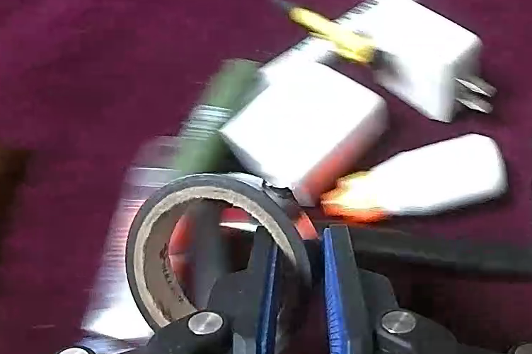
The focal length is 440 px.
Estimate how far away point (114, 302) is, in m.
0.19
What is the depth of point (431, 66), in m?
0.19
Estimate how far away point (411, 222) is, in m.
0.18
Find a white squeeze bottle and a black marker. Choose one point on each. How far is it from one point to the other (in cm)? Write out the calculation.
White squeeze bottle: at (433, 175), depth ≈ 17.2 cm
Black marker: at (454, 256), depth ≈ 15.3 cm
Gap in the image plane ≈ 3.0 cm
Depth gap = 17.2 − 15.3 = 1.9 cm
Distance = √(gap in the image plane² + depth gap²) = √(3.0² + 1.9²) = 3.6 cm
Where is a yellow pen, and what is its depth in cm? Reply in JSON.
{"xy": [332, 25], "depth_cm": 24.0}
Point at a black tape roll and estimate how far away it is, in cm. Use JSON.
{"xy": [158, 228], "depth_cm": 13.6}
